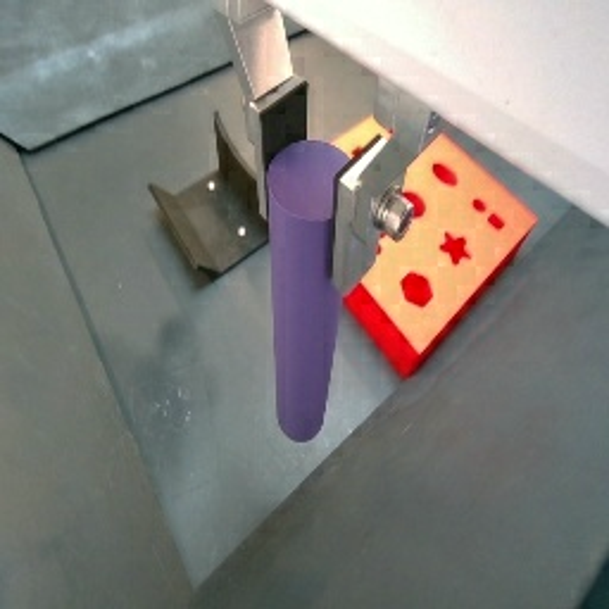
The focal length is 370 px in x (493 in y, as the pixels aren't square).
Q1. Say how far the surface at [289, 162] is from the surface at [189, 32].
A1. 0.585m.

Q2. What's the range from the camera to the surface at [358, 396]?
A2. 0.396m.

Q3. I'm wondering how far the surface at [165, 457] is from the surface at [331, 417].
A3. 0.167m.

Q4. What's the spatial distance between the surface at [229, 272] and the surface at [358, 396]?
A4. 0.189m.

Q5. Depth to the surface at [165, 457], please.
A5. 0.358m.

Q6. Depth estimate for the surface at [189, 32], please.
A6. 0.605m.

